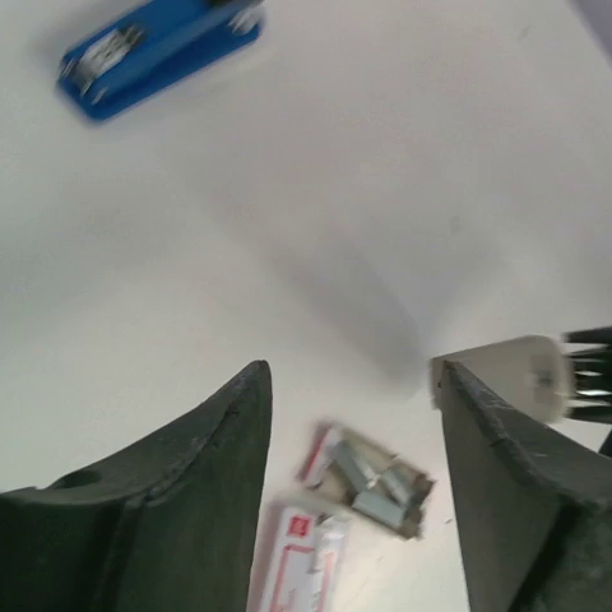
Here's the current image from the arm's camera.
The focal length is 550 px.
For alignment with the blue stapler @ <174, 35>, the direction of travel is left.
Counting only the direction the gripper points, the blue stapler @ <174, 35> is ahead of the jaw tips by 9 inches.
